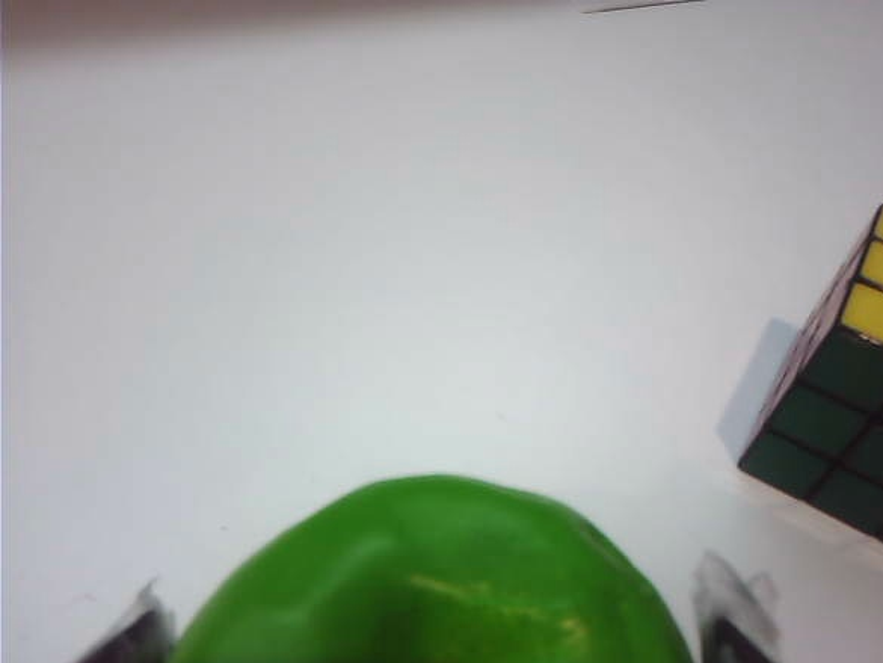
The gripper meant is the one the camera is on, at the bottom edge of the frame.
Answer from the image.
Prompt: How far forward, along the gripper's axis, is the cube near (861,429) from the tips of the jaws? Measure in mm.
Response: 69 millimeters

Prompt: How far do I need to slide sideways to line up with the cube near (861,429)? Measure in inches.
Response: 3.7 inches right

